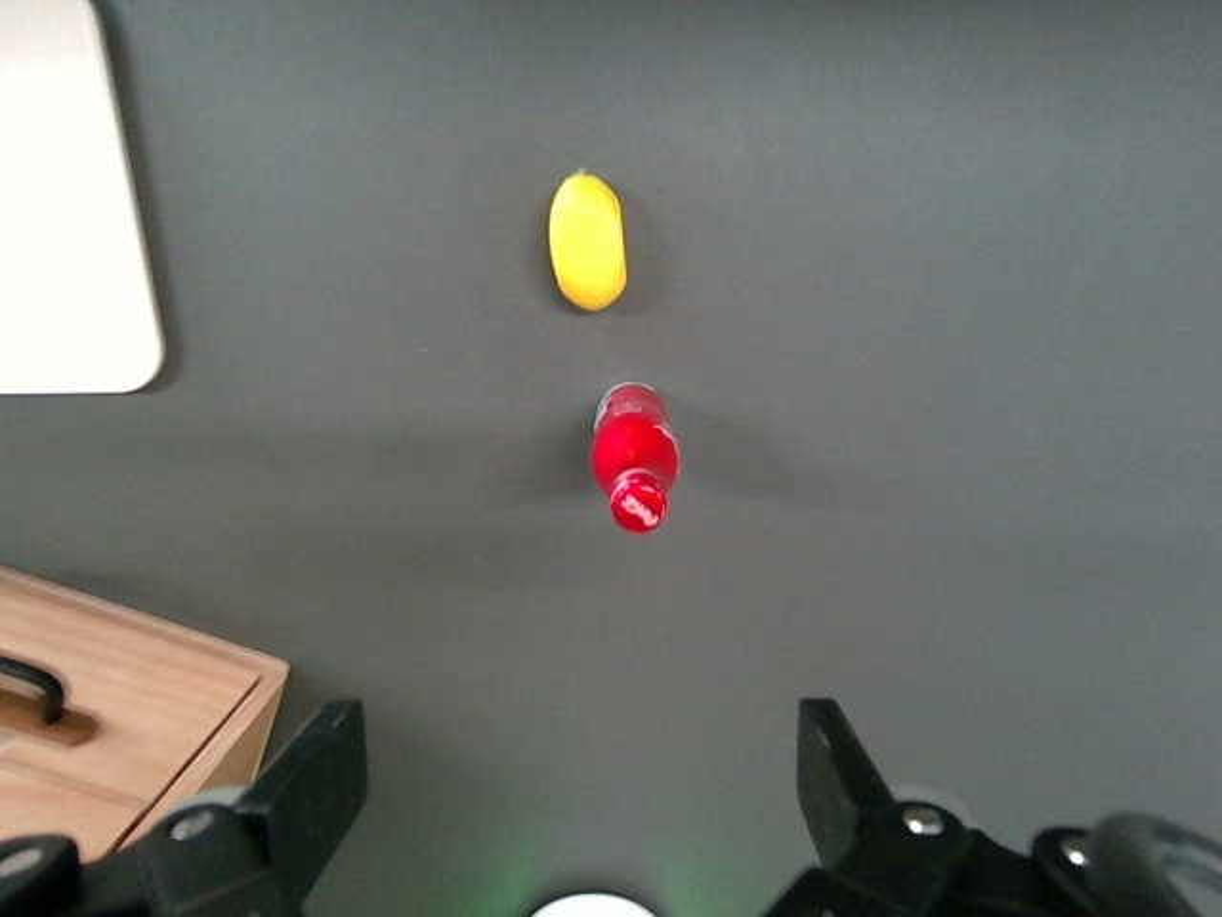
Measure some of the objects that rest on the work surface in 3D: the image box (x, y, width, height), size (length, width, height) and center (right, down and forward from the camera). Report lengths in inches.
1. red bottle: [592, 382, 88, 151], [1.8, 1.7, 7.3], [0.5, -0.4, 17.2] in

